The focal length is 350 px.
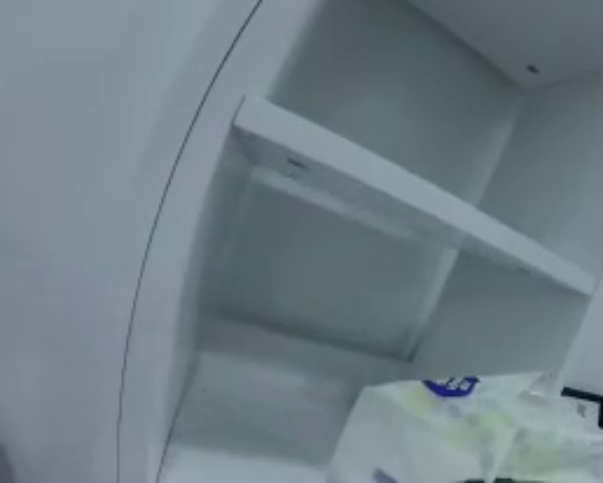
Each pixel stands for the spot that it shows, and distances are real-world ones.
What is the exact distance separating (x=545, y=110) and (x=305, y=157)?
33.2 cm

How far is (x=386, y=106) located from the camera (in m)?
0.397

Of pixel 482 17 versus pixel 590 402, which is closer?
pixel 482 17

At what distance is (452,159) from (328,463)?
1.194 feet

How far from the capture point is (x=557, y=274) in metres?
0.193

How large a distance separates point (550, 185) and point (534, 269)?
0.463ft

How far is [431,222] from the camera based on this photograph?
0.704ft

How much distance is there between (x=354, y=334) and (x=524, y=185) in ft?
0.887

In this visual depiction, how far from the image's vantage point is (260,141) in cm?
18.7

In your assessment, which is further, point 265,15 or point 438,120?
point 438,120

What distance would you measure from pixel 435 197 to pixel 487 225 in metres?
0.037

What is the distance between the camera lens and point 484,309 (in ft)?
1.042

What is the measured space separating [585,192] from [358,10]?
12.45 inches

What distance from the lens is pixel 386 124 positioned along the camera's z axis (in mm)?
400

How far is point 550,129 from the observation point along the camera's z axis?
0.317 m

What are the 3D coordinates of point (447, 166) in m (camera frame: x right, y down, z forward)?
(0.168, -0.096, 0.407)

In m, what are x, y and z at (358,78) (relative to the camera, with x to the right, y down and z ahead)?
(0.052, -0.182, 0.391)

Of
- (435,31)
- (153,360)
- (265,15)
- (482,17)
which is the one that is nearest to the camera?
(265,15)

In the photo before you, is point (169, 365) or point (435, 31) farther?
point (435, 31)

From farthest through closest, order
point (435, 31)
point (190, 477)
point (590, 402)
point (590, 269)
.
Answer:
point (590, 402), point (435, 31), point (190, 477), point (590, 269)

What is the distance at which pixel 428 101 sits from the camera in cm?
39.8

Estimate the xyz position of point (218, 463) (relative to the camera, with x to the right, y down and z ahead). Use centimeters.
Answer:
(-7.9, 17.0, 27.1)

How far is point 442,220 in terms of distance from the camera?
0.181 meters
